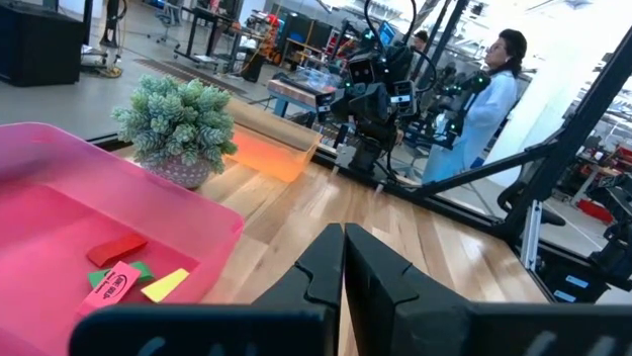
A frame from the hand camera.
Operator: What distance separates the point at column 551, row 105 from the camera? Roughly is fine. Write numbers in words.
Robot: three hundred sixty-nine centimetres
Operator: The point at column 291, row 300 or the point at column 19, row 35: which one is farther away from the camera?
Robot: the point at column 19, row 35
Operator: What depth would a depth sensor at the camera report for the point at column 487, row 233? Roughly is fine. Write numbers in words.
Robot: seventy-four centimetres
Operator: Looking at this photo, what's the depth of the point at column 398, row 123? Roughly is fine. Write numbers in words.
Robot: seventy-one centimetres
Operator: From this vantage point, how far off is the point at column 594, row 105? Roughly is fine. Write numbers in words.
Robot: sixty-two centimetres
